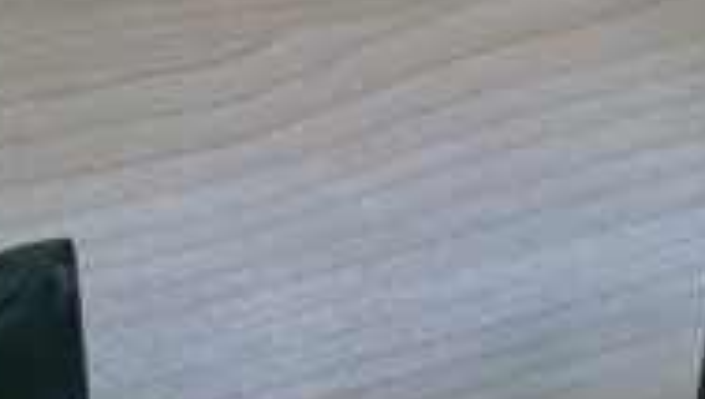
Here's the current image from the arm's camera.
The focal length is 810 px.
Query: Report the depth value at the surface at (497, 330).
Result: Around 12.7 centimeters.
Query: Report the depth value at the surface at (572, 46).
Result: Around 15.9 centimeters.
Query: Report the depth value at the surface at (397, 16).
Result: Around 16.1 centimeters.
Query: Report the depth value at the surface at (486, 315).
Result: Around 12.8 centimeters.
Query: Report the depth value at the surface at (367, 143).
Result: Around 14.5 centimeters.
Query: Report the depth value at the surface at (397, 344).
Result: Around 12.5 centimeters.
